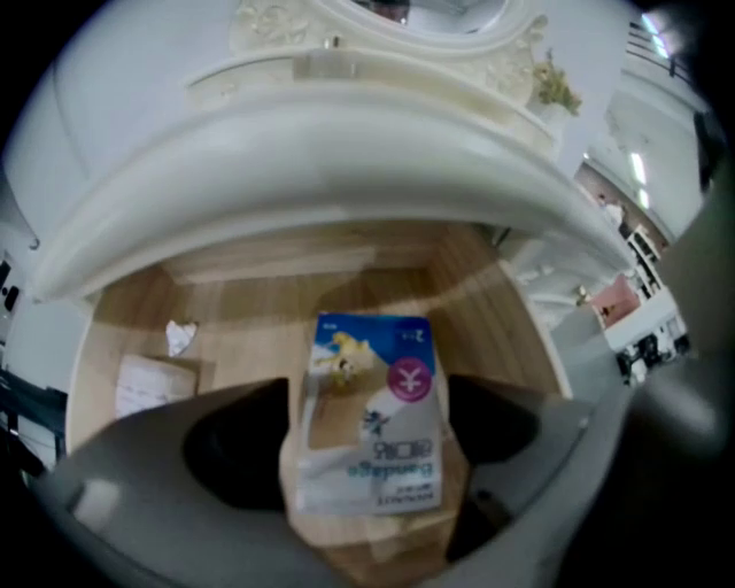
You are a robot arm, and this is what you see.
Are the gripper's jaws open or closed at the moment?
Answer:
Open, at least partly
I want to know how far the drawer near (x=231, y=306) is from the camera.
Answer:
about 0.132 m
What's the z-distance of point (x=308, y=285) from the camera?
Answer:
about 0.147 m
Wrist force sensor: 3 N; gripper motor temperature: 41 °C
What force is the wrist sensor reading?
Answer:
The wrist force sensor is reading 3 N.
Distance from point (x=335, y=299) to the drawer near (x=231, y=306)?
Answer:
about 0.097 m
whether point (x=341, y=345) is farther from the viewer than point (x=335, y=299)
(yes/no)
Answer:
no
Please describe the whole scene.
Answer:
The camera looks down past dark gripper jaws into an open drawer with a wooden interior, part of a cream-white piece of furniture with an ornate mirror above it. A blue and white bandage box lies between the jaws, with a white packet and a crumpled white scrap off to the left. A room with ceiling lights and shelves is visible on the right.
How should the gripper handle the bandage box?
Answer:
Gently, without crushing it
